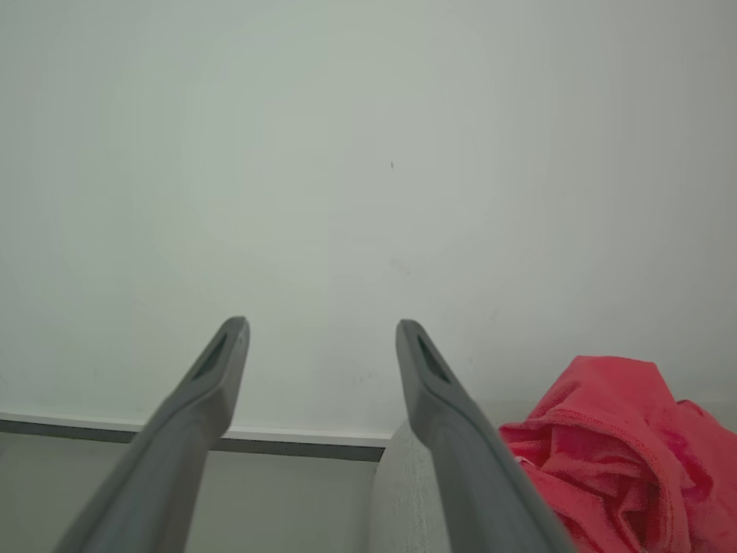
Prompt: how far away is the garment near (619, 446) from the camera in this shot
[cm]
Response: I'd say 24 cm.

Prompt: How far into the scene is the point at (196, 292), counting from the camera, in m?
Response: About 0.66 m.

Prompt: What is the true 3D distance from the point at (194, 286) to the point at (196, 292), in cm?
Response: Roughly 1 cm.

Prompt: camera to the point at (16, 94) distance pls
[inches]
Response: 22 in or so.

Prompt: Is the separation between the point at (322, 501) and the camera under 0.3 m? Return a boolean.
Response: False

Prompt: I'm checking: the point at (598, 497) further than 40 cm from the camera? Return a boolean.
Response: False

